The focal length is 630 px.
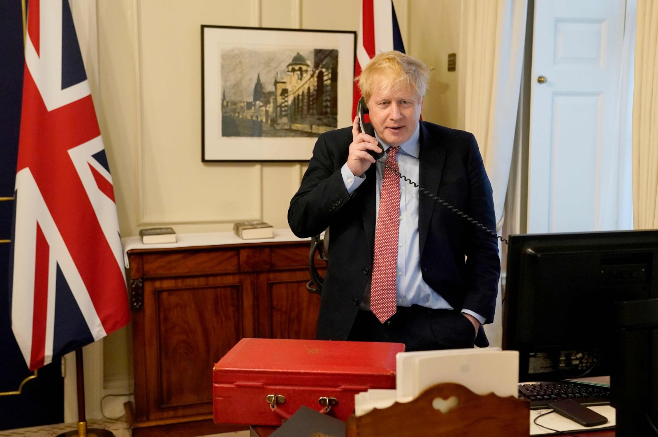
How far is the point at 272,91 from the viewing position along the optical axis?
3889mm

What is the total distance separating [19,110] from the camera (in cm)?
348

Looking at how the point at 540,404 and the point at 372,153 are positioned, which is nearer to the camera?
the point at 540,404

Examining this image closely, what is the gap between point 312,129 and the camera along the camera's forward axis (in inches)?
158

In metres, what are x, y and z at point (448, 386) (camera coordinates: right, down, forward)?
(0.22, 0.30, 1.14)

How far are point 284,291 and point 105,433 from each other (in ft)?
4.10

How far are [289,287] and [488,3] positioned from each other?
1.84 metres

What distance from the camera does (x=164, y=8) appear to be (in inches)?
146

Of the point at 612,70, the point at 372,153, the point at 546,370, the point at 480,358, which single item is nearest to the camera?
the point at 480,358

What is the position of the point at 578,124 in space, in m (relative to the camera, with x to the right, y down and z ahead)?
(1.21, -0.46, 3.06)

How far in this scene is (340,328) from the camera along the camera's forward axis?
6.71 ft

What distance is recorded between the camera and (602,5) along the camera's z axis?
117 inches

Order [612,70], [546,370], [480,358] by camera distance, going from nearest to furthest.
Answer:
1. [480,358]
2. [546,370]
3. [612,70]

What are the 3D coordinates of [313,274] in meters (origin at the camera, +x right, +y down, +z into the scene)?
(-0.07, 0.24, 2.68)

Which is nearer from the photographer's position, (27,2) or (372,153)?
(372,153)

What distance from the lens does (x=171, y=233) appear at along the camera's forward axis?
3486mm

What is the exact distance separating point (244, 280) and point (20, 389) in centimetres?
142

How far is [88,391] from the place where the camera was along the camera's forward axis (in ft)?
12.2

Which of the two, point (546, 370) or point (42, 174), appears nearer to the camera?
point (546, 370)

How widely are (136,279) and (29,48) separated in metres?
1.27

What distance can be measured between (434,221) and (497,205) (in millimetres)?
1235

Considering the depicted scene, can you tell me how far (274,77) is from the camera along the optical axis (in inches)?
153

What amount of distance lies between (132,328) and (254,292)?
28.4 inches
